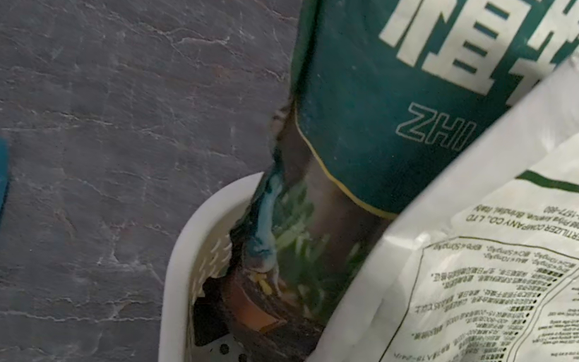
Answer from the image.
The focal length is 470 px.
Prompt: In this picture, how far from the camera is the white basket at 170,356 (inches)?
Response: 8.7 inches

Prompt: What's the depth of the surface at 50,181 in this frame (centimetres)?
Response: 33.8 centimetres

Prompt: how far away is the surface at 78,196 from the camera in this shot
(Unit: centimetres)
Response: 33.8 centimetres

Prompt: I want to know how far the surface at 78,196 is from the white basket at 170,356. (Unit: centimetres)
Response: 14.9 centimetres

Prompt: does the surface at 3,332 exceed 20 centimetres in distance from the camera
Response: yep

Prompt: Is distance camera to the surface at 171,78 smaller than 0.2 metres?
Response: nope

